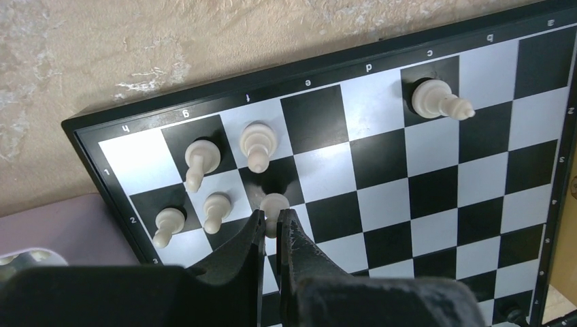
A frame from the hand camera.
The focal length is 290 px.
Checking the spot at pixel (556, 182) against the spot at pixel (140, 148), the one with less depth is the spot at pixel (140, 148).
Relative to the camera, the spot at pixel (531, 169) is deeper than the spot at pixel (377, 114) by 1 inch.
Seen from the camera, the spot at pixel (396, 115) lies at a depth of 6 inches.
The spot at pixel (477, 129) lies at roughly 7 inches from the camera.
